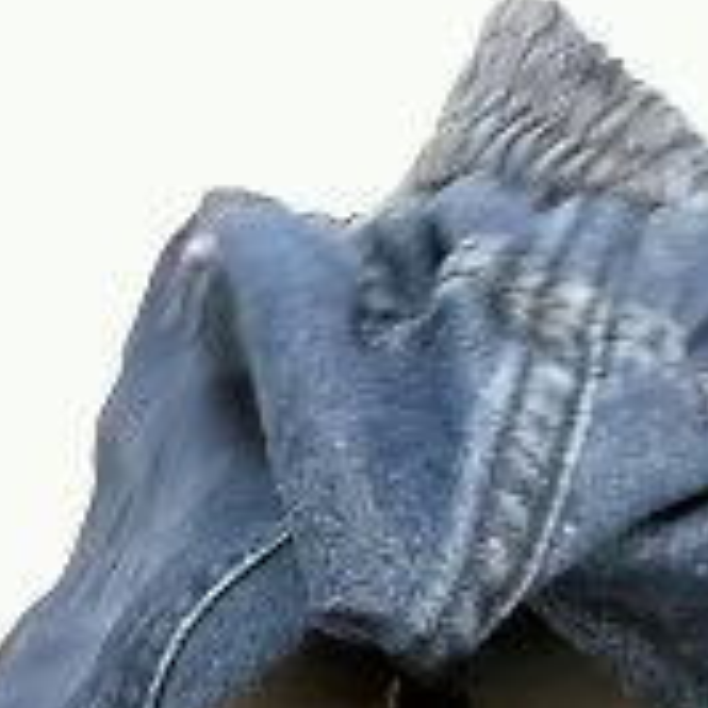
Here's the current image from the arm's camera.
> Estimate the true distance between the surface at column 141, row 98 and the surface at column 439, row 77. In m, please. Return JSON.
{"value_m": 0.142}
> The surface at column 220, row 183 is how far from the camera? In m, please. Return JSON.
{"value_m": 0.582}
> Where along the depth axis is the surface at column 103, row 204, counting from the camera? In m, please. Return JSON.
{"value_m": 0.591}
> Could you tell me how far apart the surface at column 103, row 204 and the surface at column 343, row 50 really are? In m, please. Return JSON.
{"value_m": 0.132}
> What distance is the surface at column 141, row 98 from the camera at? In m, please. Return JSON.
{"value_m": 0.614}
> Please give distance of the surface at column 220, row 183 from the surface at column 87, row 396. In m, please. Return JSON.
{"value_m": 0.114}
